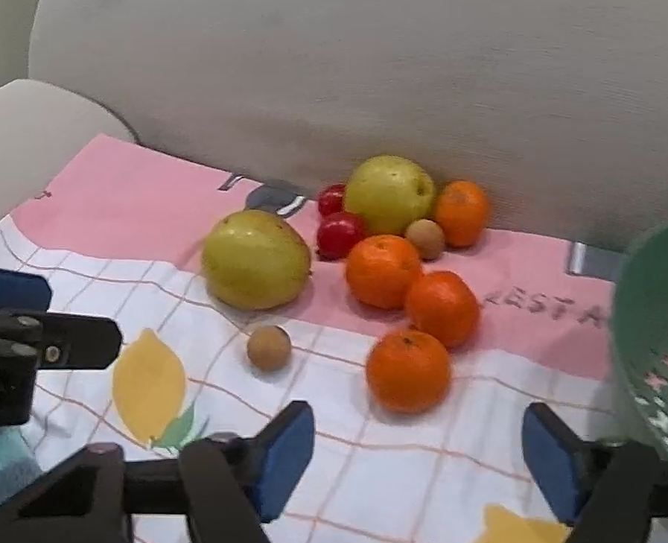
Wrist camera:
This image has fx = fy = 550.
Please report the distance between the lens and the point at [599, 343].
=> about 11.7 in
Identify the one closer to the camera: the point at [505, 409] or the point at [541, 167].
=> the point at [505, 409]
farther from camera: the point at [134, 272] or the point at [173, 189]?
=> the point at [173, 189]
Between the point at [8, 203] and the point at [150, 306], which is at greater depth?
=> the point at [8, 203]
